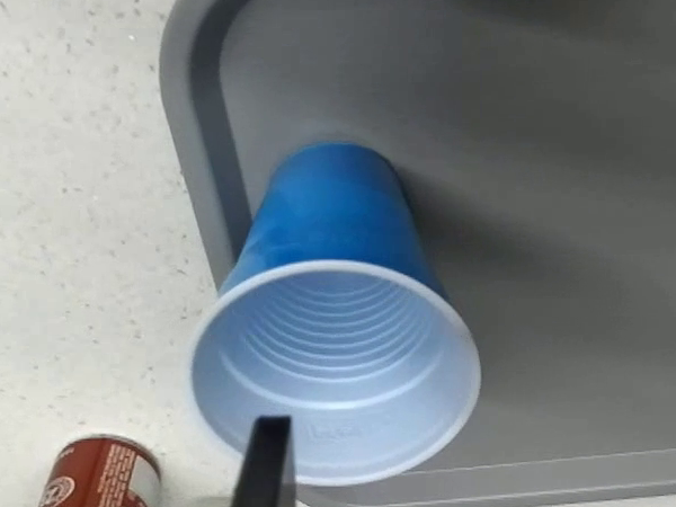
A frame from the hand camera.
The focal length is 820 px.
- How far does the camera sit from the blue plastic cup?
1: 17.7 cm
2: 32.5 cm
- 2
